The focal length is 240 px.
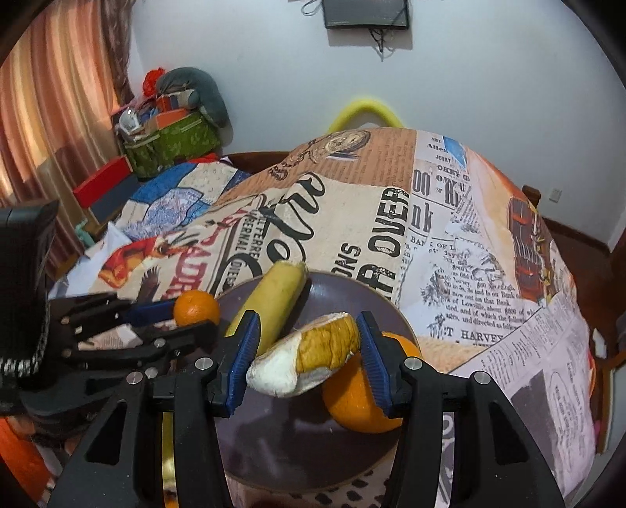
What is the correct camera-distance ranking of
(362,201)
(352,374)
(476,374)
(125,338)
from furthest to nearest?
(362,201), (125,338), (352,374), (476,374)

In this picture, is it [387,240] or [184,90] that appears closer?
[387,240]

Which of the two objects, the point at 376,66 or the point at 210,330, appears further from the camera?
the point at 376,66

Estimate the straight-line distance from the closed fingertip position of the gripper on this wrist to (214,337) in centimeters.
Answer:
7.4

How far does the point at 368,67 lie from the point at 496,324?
1.247m

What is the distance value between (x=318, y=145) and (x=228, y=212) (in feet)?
0.822

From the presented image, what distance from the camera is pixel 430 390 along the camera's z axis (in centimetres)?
6.1

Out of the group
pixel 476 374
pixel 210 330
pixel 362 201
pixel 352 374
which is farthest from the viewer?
pixel 362 201

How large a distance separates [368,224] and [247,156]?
2.253 feet

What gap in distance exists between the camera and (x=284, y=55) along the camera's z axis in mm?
957

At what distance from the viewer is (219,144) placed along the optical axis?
5.012ft

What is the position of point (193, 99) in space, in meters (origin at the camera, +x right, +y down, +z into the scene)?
(-0.688, -0.974, 1.124)

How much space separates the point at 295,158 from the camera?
1.595ft

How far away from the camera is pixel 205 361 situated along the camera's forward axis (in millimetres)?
76

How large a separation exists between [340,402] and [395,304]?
0.433 feet

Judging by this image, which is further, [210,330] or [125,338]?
[125,338]

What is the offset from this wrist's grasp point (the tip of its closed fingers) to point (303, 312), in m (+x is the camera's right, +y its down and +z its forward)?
(-0.003, 0.011, 0.083)

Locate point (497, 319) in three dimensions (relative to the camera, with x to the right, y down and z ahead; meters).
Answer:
(0.192, 0.061, 0.182)

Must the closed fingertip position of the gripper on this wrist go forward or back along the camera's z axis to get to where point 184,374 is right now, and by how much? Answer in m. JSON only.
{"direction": "back", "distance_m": 0.061}

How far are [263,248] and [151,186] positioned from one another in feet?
2.527

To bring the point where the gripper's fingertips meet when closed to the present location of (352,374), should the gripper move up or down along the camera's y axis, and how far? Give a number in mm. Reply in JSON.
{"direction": "down", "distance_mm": 28}

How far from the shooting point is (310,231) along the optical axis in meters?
0.311

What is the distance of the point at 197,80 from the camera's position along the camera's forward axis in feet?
3.452

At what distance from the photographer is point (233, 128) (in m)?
1.405

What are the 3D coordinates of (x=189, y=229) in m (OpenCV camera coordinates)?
(-0.184, -0.047, 0.349)

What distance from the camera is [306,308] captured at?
215 millimetres

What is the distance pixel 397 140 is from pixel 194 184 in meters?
0.708
